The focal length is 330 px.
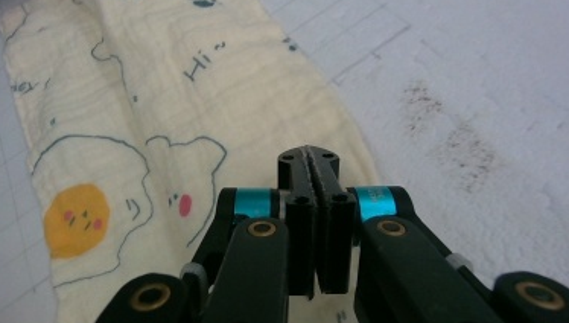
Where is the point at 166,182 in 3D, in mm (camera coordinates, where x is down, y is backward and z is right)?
(9, -147, -53)

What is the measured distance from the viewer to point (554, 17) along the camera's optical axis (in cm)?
15.1

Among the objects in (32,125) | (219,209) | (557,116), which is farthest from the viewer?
(32,125)

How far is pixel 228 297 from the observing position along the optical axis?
0.051m

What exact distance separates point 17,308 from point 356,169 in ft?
0.514

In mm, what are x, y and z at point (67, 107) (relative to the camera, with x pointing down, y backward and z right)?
(-31, -184, -124)

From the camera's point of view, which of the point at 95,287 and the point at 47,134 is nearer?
the point at 95,287

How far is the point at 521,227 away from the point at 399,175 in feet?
0.143

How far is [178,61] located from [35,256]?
0.115 m

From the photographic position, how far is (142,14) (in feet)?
0.604

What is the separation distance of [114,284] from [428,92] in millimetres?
157

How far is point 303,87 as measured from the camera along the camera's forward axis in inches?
6.06

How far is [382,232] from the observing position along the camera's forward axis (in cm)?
6.8

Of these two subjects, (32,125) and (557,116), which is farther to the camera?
(32,125)

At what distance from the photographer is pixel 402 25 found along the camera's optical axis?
0.540 ft

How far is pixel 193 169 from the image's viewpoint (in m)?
0.132

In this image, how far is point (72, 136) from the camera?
0.570ft

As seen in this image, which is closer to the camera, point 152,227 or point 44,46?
point 152,227

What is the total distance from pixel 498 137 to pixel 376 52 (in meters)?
0.065

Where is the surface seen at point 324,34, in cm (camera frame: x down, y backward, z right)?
(-6.5, -17.1, 2.1)

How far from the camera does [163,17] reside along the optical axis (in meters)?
0.182

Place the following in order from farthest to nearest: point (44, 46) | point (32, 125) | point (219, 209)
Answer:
point (44, 46) → point (32, 125) → point (219, 209)

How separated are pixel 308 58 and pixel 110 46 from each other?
11.3 centimetres
